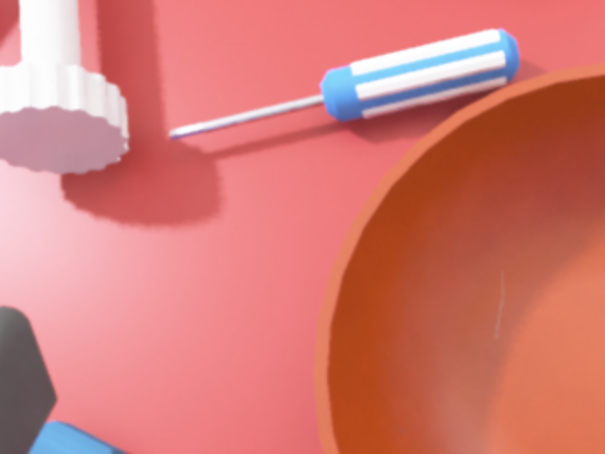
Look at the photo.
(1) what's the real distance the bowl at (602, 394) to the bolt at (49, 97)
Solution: 16.3 cm
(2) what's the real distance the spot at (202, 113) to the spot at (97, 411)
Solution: 9.5 cm
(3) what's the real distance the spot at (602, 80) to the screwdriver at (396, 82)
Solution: 5.9 cm
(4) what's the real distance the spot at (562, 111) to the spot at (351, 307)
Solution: 7.2 cm
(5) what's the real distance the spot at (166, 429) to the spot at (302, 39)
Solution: 12.6 cm
